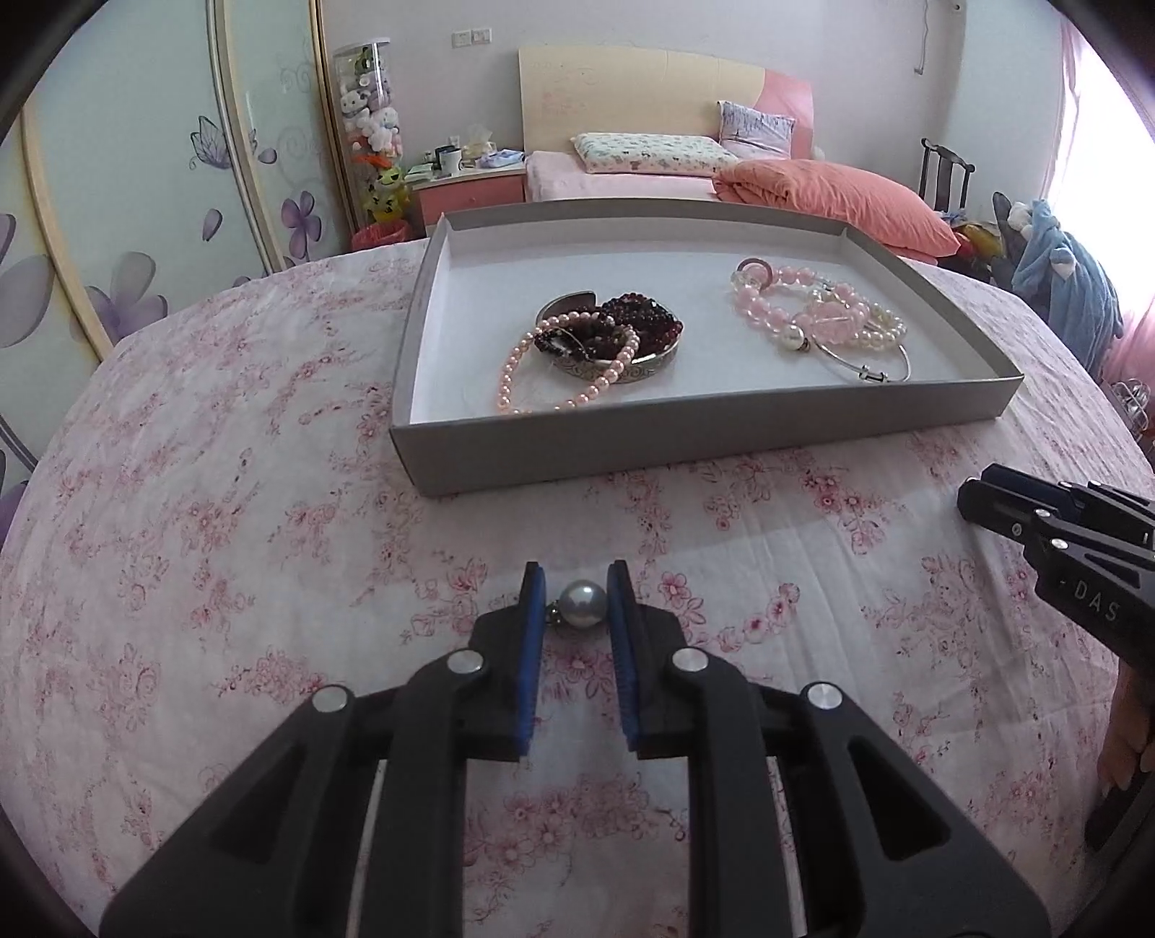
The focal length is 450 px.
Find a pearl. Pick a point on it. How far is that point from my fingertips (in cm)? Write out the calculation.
Where the fingertips would meet: at (575, 586), depth ≈ 13.1 cm
Pearl: at (583, 599), depth ≈ 11.7 cm
Forward = object depth - fingertip depth = 11.7 - 13.1 = -1.4 cm
Right of the fingertips ≈ 0.2 cm
Down from the fingertips ≈ 0.0 cm
Total distance = √(forward² + right² + down²) = √((-1.4)² + 0.2² + 0.0²) = 1.4 cm
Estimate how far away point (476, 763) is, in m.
0.10
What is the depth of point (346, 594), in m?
0.12
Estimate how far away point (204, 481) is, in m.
0.15
